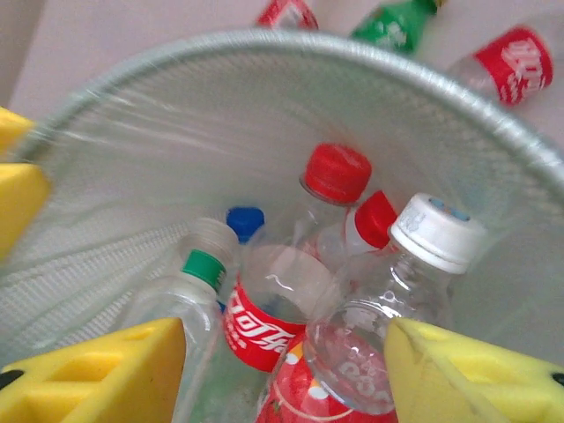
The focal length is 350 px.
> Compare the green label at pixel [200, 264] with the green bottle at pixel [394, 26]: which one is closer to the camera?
the green label
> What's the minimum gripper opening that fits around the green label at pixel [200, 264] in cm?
1.8 centimetres
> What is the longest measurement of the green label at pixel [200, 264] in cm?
2.7 centimetres
